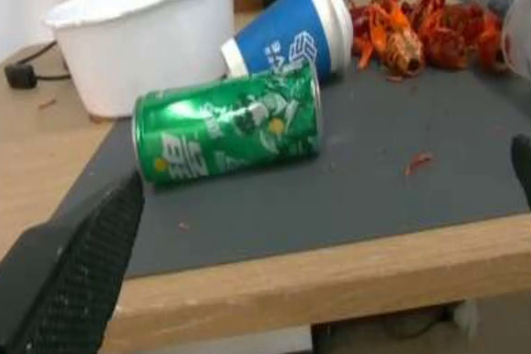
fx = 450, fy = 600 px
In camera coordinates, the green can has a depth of 329 millimetres.
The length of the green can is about 141 millimetres.
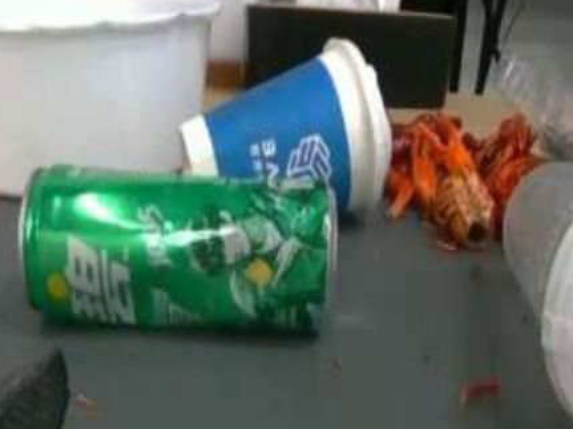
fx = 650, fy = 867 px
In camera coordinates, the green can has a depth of 285 millimetres.
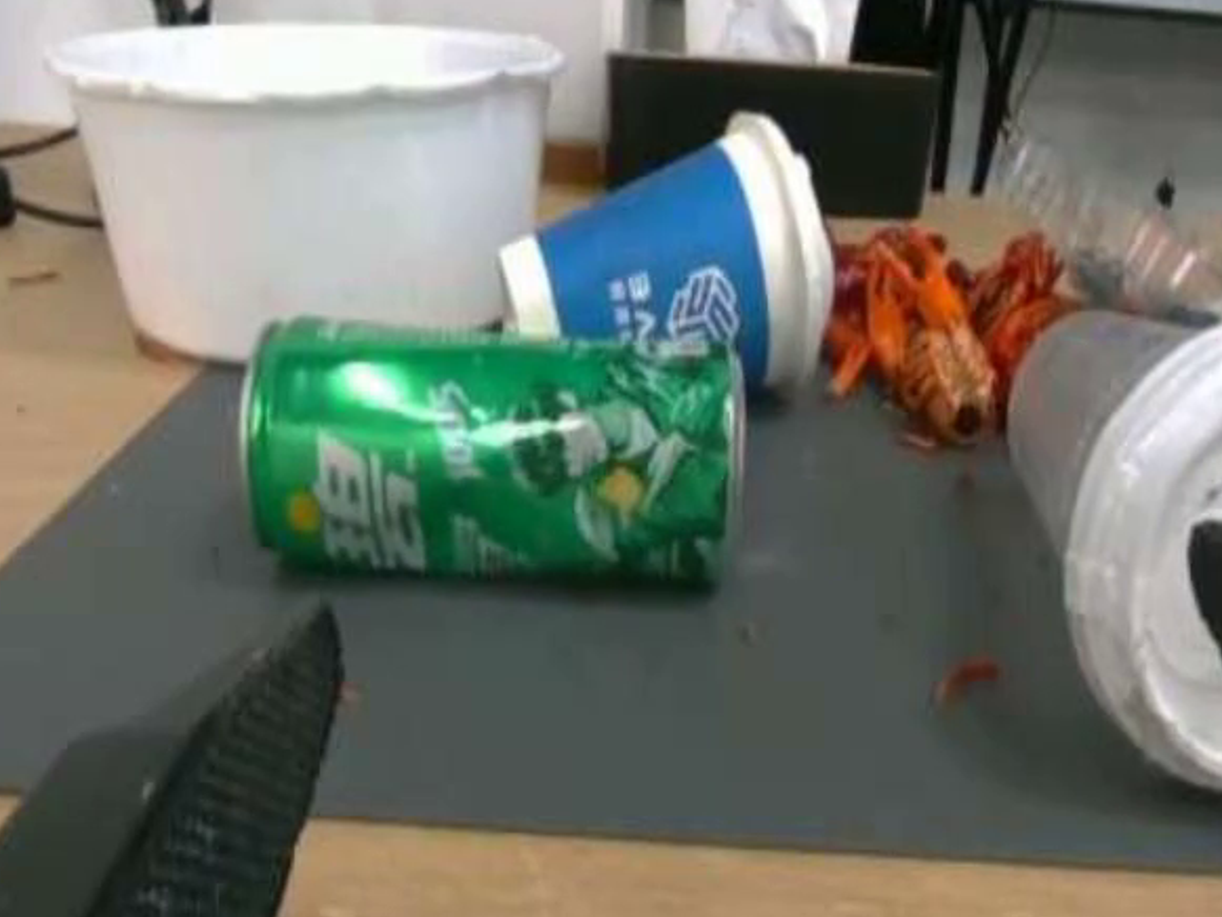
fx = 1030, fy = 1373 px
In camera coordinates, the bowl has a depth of 389 millimetres.
